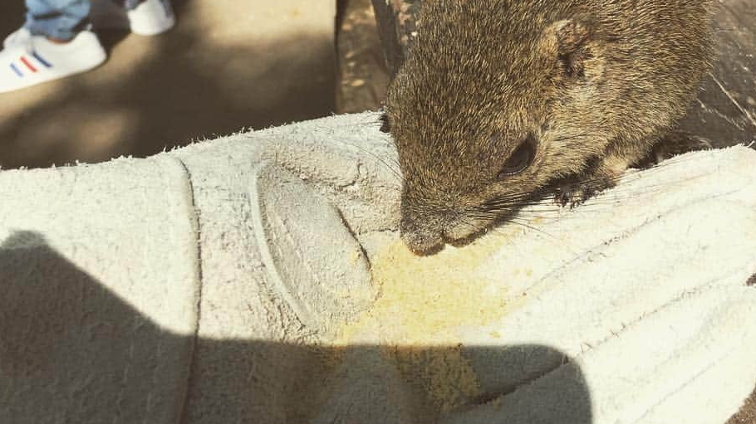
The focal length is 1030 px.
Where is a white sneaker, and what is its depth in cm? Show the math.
Location: (135, 17)
Edges: (89, 13), (175, 17)
Span in the image = sqrt((175 - 89)^2 + (17 - 13)^2) = 86 px
Actual span: about 16.0 cm
Depth = focal length * actual span / span in the image = 1030 * 16.0 / 86 = 191.6 cm
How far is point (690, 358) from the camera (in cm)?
79.1
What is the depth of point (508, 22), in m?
0.95
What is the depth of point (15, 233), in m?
0.77
